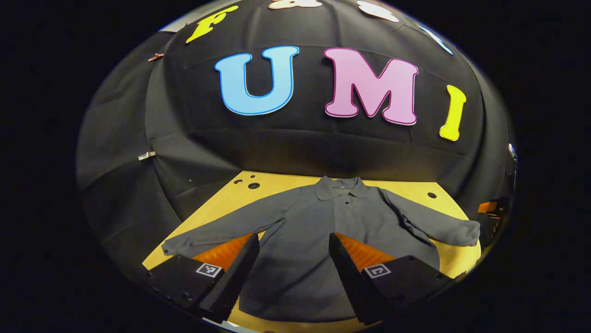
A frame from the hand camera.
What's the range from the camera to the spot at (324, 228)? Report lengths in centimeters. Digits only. 38.6
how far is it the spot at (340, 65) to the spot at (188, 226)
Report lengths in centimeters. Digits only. 80.3
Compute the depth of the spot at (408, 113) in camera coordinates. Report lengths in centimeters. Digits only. 38.6
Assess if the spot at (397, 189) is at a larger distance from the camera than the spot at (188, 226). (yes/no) yes
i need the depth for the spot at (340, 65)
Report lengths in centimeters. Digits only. 35.7
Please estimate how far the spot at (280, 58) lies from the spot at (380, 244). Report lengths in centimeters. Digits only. 72.0
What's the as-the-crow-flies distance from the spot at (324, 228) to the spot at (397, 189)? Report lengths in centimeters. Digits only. 41.3
